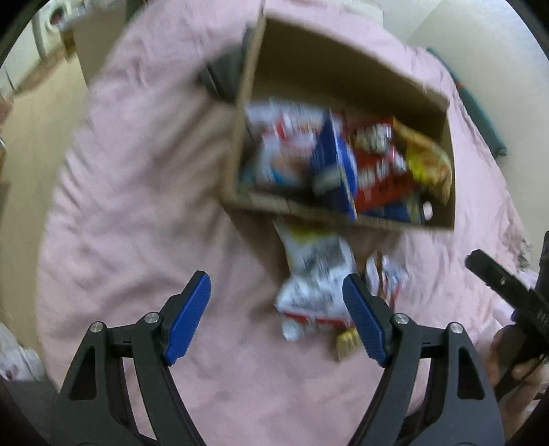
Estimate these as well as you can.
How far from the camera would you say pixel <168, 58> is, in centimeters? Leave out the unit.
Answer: 23.2
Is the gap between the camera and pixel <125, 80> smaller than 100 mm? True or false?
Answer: False.
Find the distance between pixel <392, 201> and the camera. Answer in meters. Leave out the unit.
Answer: 0.234
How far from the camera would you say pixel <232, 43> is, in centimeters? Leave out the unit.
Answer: 30.0
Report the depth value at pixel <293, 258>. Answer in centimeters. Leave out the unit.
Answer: 17.8
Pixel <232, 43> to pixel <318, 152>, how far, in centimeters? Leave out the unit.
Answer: 34.7
